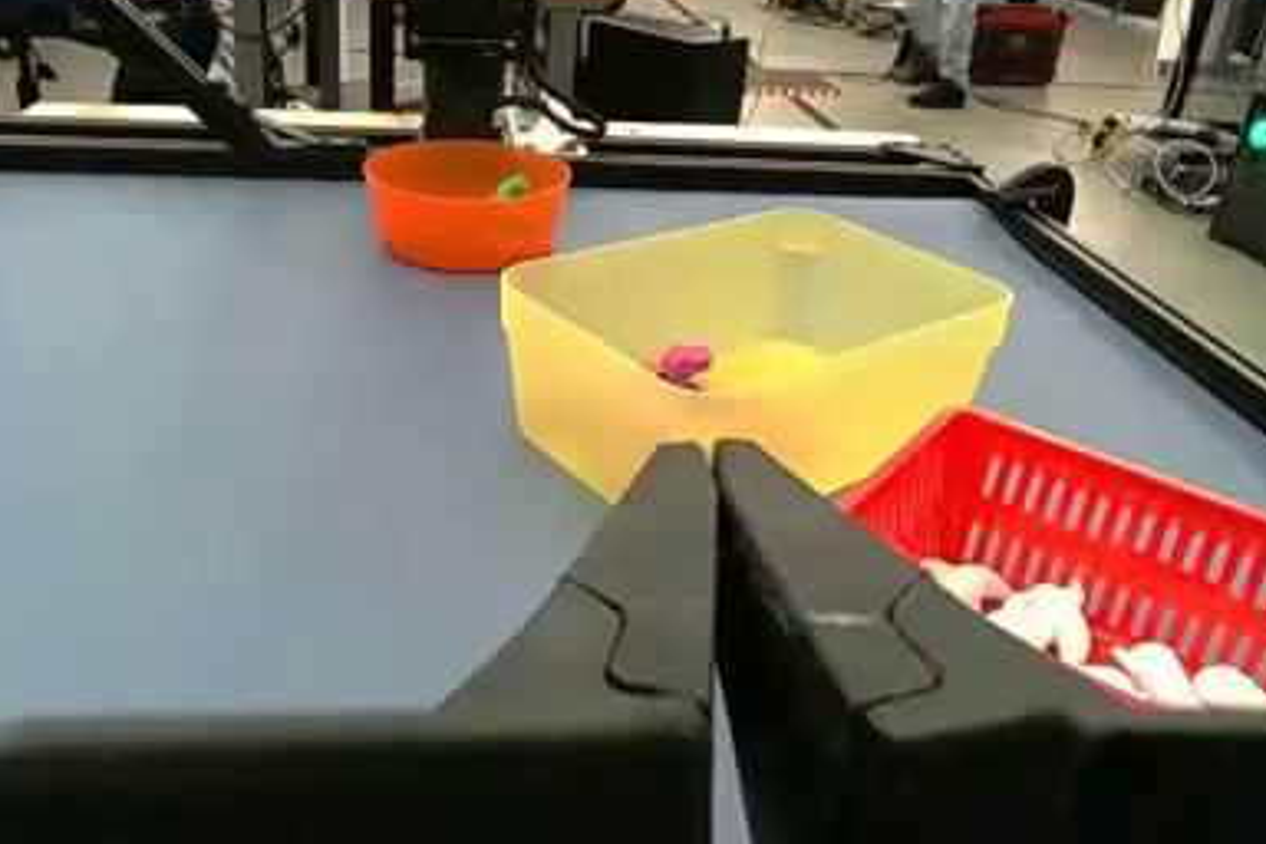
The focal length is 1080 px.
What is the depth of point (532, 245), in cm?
60.2
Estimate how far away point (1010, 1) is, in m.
4.933
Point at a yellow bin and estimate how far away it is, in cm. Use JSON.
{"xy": [651, 288], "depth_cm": 47.2}
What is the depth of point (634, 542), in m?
0.083
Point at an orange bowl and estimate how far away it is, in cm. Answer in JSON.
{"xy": [453, 229], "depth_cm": 57.6}
